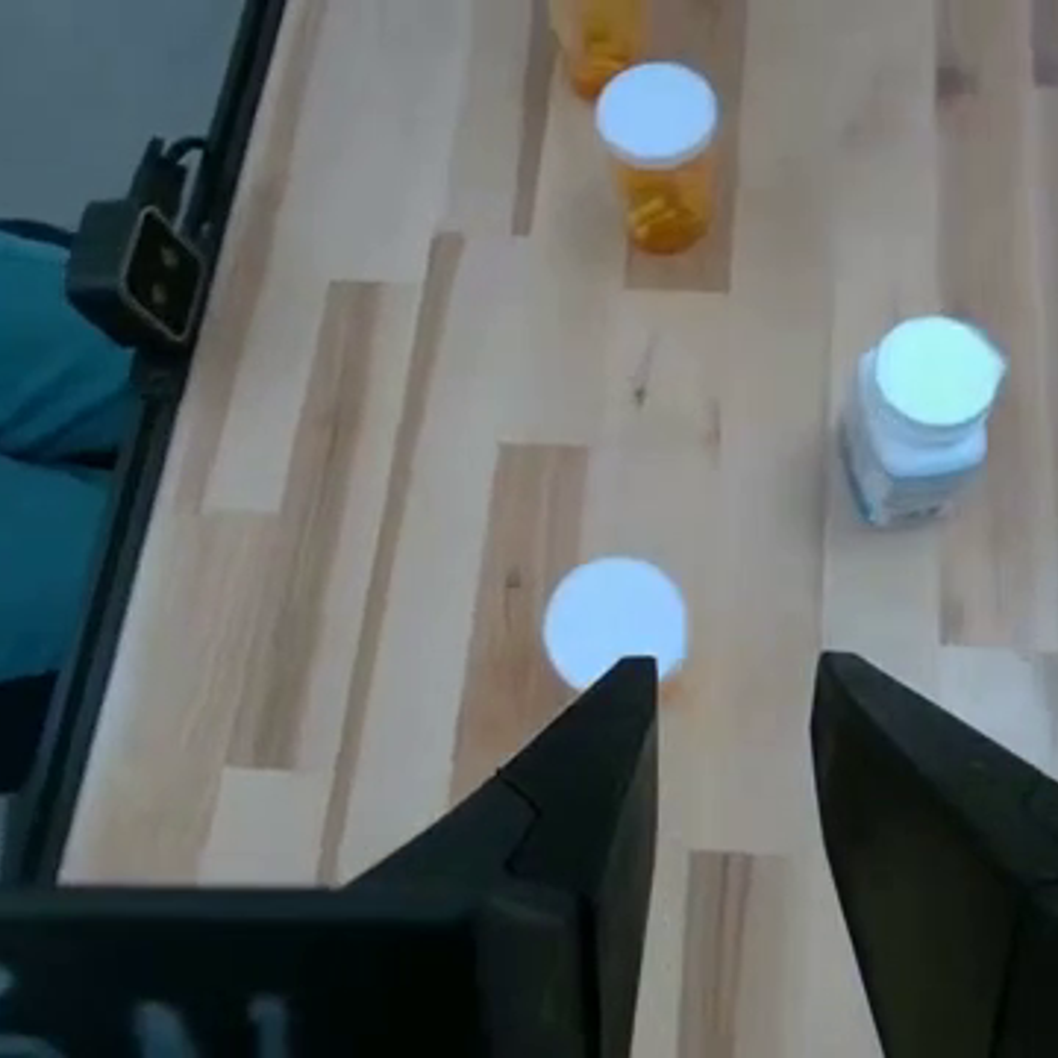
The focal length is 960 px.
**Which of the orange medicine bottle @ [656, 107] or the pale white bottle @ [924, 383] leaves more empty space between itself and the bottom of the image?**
the orange medicine bottle

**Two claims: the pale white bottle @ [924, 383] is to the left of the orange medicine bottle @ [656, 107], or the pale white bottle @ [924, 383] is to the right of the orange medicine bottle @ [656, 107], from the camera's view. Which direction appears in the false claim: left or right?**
left

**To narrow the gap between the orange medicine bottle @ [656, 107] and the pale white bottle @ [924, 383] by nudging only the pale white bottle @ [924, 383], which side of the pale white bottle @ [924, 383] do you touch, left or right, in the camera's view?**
right

